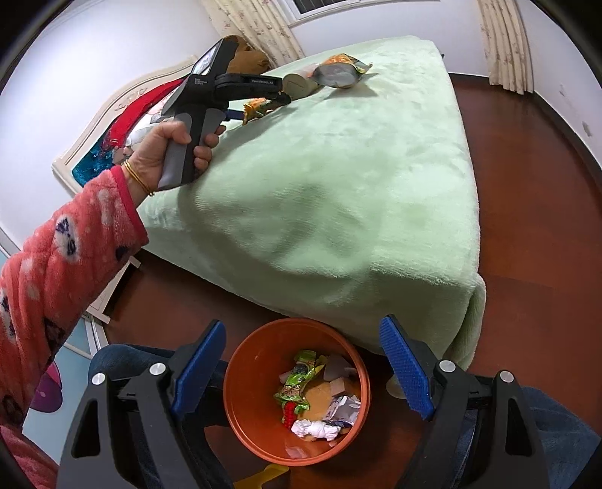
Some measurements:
> is there a green wrapper here
yep
> how far between the spot at pixel (127, 266) and the spot at pixel (403, 280)
Report lengths in centimetres. Tell me briefly.
Just about 180.7 cm.
> The spot at pixel (237, 249) nearer to the lens than the orange bin?
yep
> Report the depth value at the spot at pixel (280, 91). Report lengths in centimetres. Tell me briefly.
The camera is 25.7 cm from the spot at pixel (280, 91).
